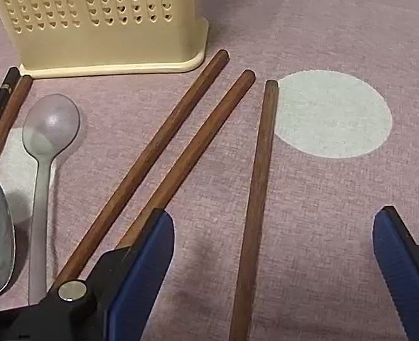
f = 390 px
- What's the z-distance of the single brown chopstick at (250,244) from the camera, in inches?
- about 6.2 in
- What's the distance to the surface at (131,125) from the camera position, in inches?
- about 8.2 in
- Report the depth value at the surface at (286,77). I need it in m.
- about 0.221 m
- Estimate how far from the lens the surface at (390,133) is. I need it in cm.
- about 18.7 cm
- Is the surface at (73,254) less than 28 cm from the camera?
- yes
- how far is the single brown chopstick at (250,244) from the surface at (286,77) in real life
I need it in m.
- about 0.109 m
